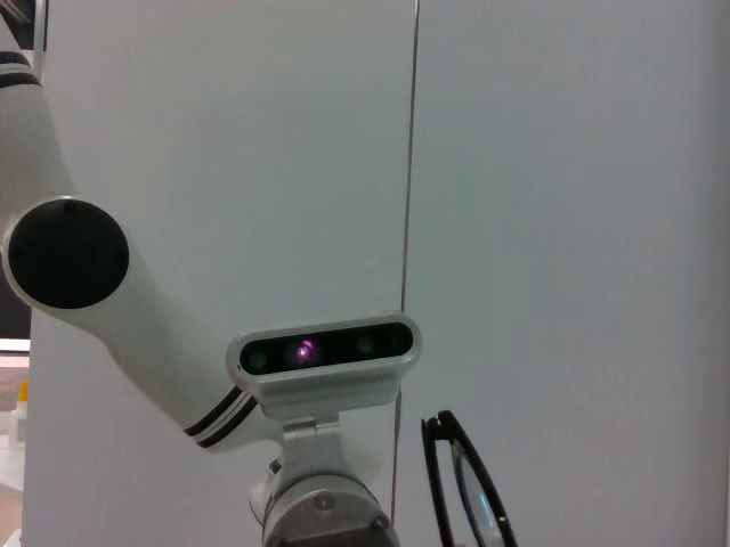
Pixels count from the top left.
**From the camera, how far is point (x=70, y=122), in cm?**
72.4

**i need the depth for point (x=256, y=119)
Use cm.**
73.7

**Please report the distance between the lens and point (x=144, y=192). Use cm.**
73.1

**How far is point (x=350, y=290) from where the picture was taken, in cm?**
75.3

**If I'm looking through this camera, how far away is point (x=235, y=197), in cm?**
73.9

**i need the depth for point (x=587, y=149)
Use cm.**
77.0

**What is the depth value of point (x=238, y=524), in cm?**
74.5

